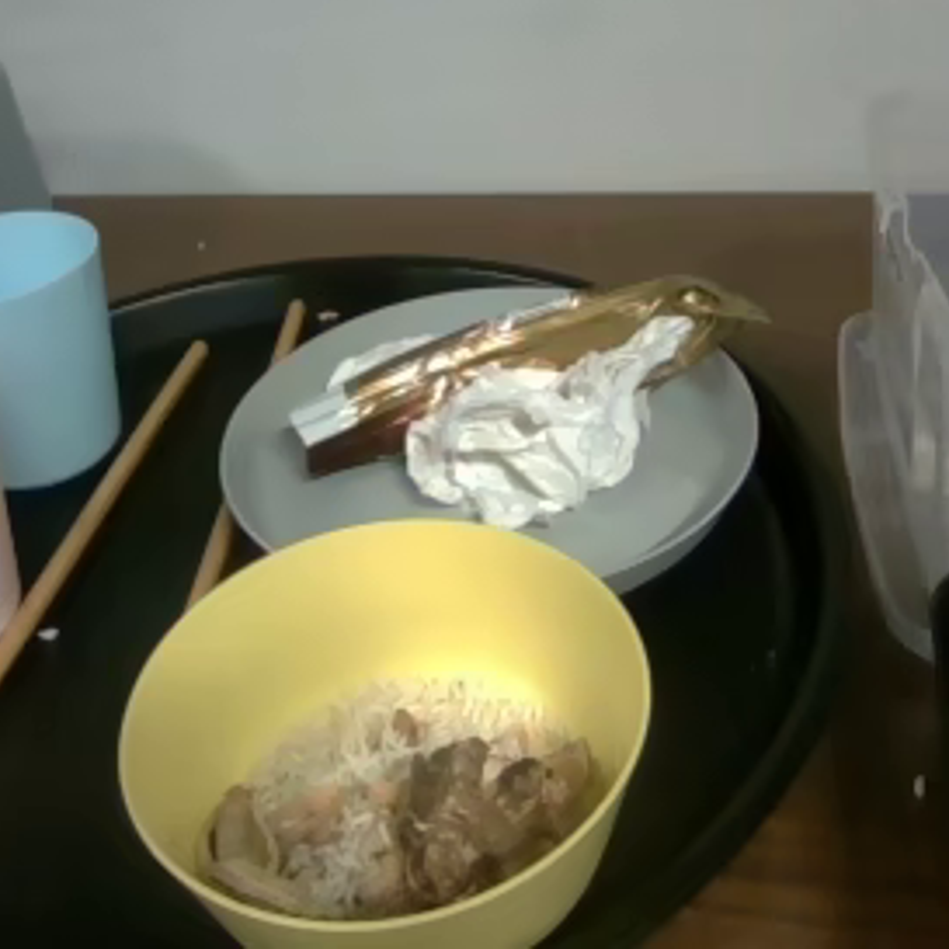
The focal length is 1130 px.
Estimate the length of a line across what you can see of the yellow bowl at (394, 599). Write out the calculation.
True size ≈ 11.9 cm
Edges: (123, 735), (644, 735)
Size in pixels = 644 - 123 = 521 px
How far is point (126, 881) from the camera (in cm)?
27.4
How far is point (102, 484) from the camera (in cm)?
40.8
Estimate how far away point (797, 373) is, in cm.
45.6
